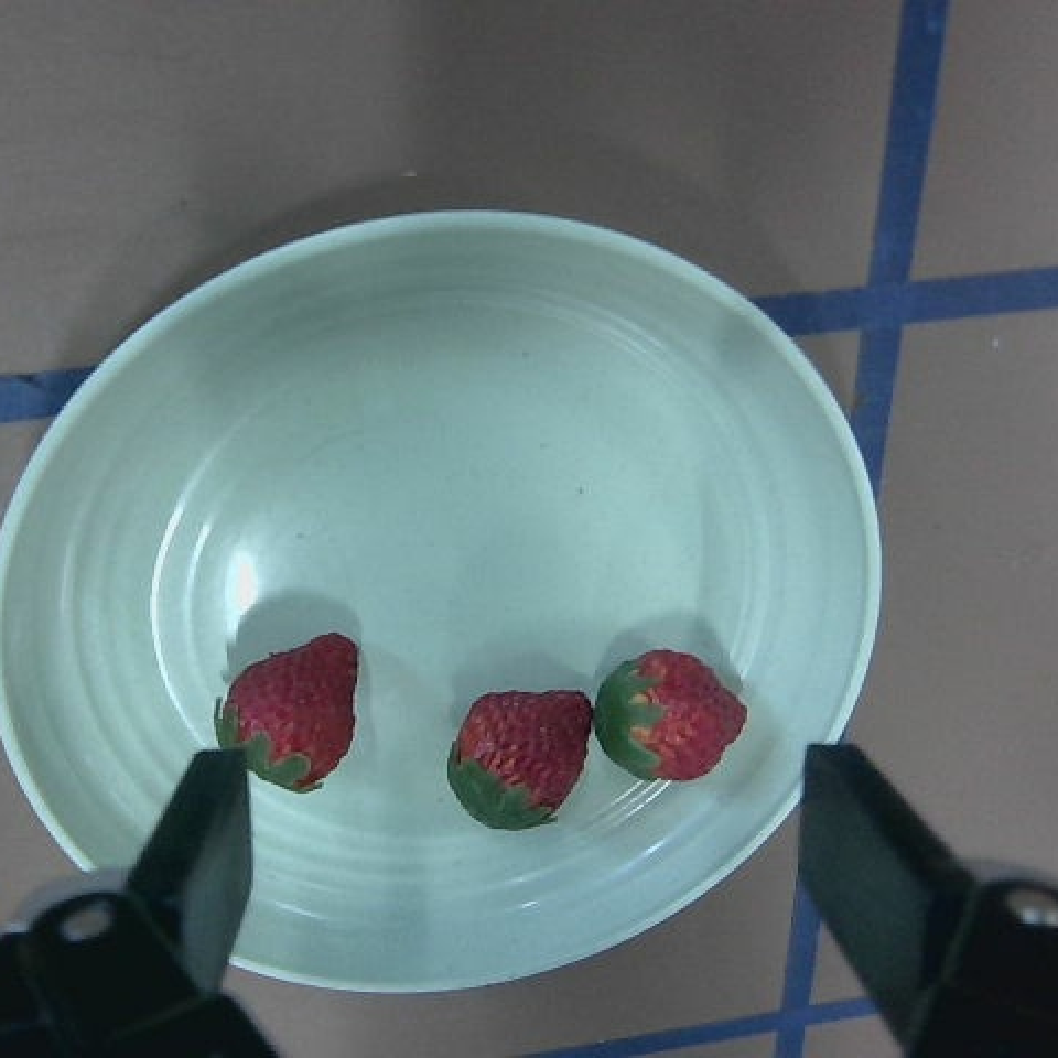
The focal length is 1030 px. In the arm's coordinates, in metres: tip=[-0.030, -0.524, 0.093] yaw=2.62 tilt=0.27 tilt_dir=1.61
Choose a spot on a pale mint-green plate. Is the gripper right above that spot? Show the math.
Pale mint-green plate: at (505, 450)
Spot straight below the gripper: (453, 537)
Gap right in the picture ~ 0.012 m
Gap up in the picture ~ 0.021 m
Picture right, in the arm's axes = (cos(yaw), sin(yaw)) = (cos(2.62), sin(2.62)) = (-0.867, 0.498)
Picture up, in the arm's axes = (-sin(yaw), cos(yaw)) = (-0.498, -0.867)
Move = gap right * picture right + gap up * picture up = 0.012 * (-0.867, 0.498) + 0.021 * (-0.498, -0.867) = (-0.021, -0.012) m
Goal = tip + move = (-0.030, -0.524) + (-0.021, -0.012) = (-0.051, -0.536) m
Length of the move = sqrt((-0.021)**2 + (-0.012)**2) = 0.024 m
Lined up (within 0.02 m)? 0.024 >= 0.02, so no
